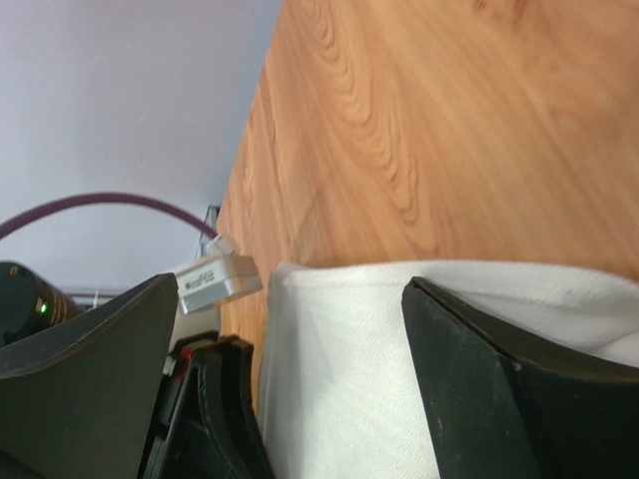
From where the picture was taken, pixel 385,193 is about 8.0 inches away.
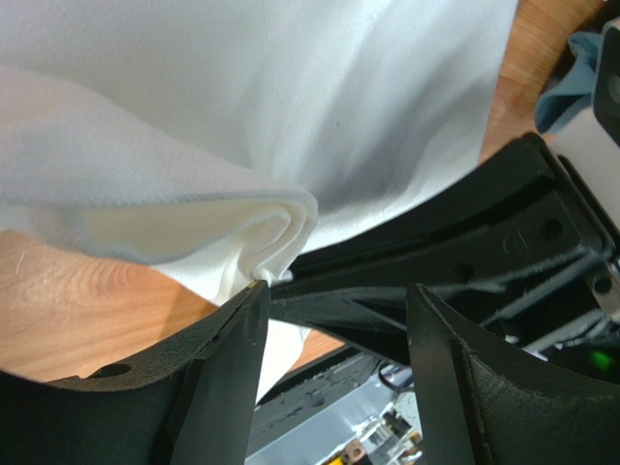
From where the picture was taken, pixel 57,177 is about 4.1 inches away.
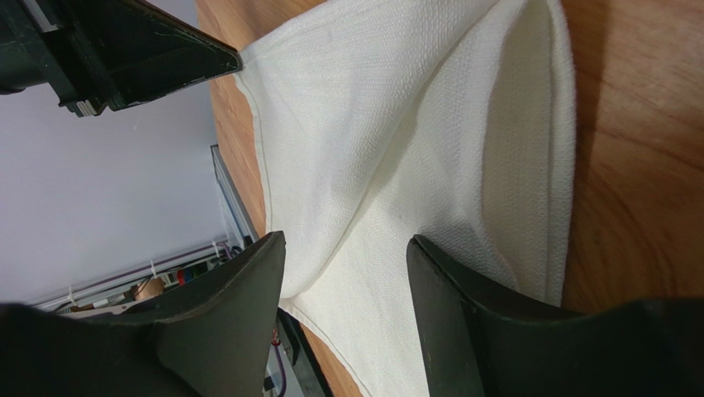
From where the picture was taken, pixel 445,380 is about 3.6 inches away.
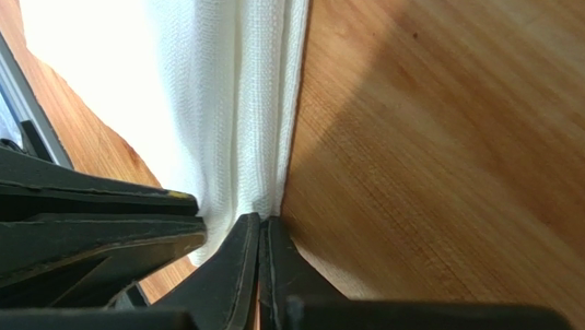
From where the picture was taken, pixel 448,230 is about 4.0 inches away.
